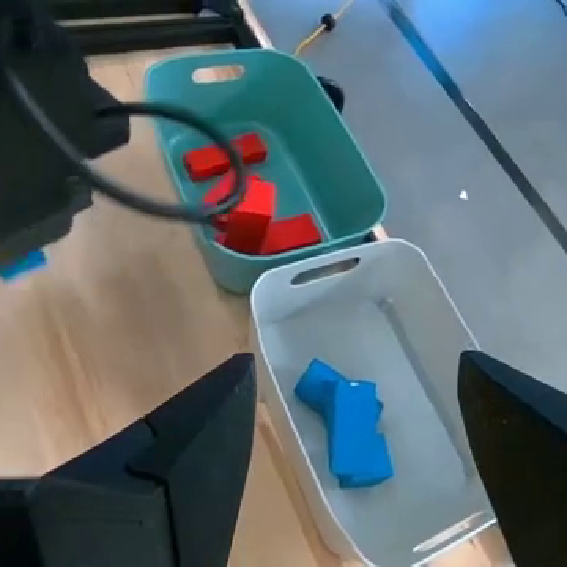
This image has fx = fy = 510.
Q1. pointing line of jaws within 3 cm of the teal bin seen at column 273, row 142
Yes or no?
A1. No.

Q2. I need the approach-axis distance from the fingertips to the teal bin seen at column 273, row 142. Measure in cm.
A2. 42.6

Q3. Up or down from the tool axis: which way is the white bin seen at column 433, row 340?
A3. down

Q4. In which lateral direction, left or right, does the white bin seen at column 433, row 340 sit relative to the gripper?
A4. right

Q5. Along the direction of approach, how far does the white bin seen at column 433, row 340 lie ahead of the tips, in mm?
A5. 257

